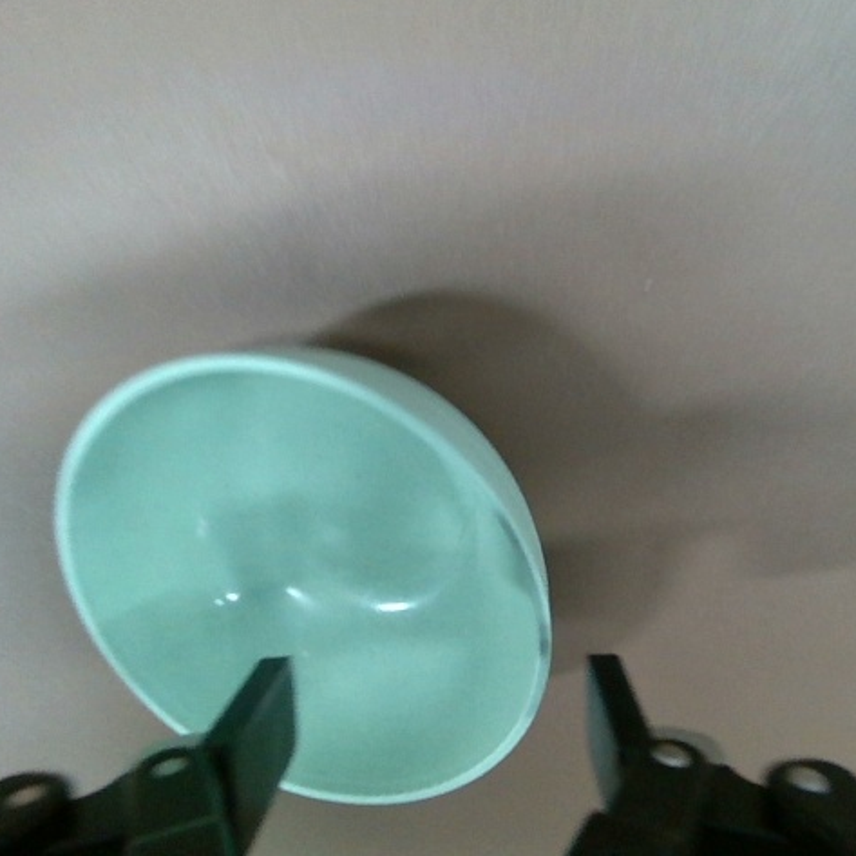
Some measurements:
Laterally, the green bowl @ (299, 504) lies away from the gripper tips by 2 inches to the left.
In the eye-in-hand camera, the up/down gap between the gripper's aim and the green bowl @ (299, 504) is 1 inch up.
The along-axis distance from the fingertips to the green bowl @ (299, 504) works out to 2 inches.
